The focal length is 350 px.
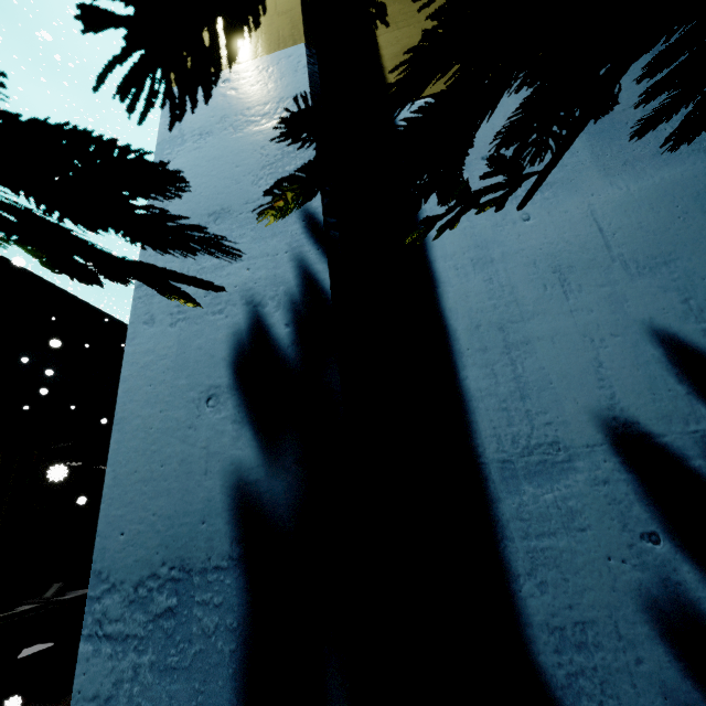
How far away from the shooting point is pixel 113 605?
43.6 inches

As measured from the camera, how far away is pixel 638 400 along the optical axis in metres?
1.44

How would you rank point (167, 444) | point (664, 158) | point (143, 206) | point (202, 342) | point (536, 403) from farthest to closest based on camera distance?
point (664, 158) > point (536, 403) > point (202, 342) > point (167, 444) > point (143, 206)

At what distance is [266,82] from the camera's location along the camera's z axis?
1951mm

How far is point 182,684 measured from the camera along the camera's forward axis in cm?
99

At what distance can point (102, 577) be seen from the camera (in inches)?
45.1

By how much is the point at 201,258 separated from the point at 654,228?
2127mm

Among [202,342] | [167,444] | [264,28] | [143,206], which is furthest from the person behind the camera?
[264,28]

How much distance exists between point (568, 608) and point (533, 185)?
1.52m

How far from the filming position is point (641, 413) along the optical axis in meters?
1.42

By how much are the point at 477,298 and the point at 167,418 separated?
147 cm

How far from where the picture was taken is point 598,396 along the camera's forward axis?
4.85ft

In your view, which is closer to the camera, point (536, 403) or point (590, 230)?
point (536, 403)

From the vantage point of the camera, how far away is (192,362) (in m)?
1.38

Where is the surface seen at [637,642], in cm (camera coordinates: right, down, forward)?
(95, 97, 118)

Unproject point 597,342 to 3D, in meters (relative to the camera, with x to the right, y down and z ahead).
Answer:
(1.08, -0.05, 1.56)

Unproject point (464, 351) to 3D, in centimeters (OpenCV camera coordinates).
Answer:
(53, -1, 167)

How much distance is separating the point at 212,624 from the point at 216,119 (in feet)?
7.46

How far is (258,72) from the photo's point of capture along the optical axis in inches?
78.8

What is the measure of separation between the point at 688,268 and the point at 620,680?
1641mm

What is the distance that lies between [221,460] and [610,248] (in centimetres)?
196

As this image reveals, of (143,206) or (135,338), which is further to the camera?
(135,338)

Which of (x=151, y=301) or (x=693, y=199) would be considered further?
(x=693, y=199)
